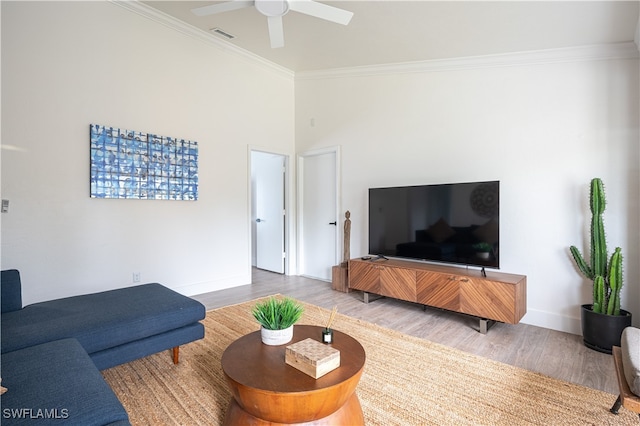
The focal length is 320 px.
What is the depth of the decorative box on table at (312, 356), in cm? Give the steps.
Endpoints: (284, 358), (340, 358)
Real size ~ 25.6 cm
Size in pixels = 340 - 284 = 56 px
Distance from the camera = focal length * real size / size in pixels = 320 * 25.6 / 56 = 146.3 cm
